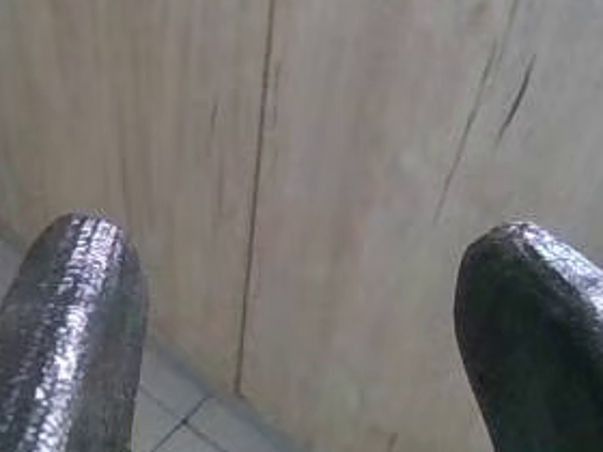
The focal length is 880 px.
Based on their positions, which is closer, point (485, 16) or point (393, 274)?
point (485, 16)

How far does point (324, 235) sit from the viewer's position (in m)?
0.679

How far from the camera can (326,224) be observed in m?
0.670

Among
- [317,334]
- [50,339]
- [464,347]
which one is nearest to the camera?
[50,339]

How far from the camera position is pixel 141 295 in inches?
3.86

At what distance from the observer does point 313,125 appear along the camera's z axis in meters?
0.613

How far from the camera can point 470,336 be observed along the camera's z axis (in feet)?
0.345

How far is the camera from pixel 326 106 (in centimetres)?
59.4

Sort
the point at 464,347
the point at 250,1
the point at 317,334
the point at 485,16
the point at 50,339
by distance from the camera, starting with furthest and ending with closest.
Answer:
the point at 317,334
the point at 250,1
the point at 485,16
the point at 464,347
the point at 50,339

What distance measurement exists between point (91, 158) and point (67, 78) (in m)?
0.088

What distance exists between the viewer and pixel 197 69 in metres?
0.655

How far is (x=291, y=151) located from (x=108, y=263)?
0.559 meters

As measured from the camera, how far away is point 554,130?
49.4 cm

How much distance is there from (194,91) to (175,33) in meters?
0.049

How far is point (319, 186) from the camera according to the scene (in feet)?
2.119

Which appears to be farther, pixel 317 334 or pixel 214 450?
pixel 214 450

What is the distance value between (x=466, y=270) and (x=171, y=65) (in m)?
0.593

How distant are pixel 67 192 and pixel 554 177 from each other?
1.812 ft

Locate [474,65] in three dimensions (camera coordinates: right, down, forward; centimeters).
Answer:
(9.7, -9.1, 50.1)

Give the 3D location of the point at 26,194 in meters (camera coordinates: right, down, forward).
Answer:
(-0.312, -0.035, 0.970)

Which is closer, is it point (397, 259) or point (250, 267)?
point (397, 259)

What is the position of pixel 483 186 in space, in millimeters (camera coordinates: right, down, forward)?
(111, -25, 549)

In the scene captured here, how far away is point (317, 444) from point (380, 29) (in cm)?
49.9
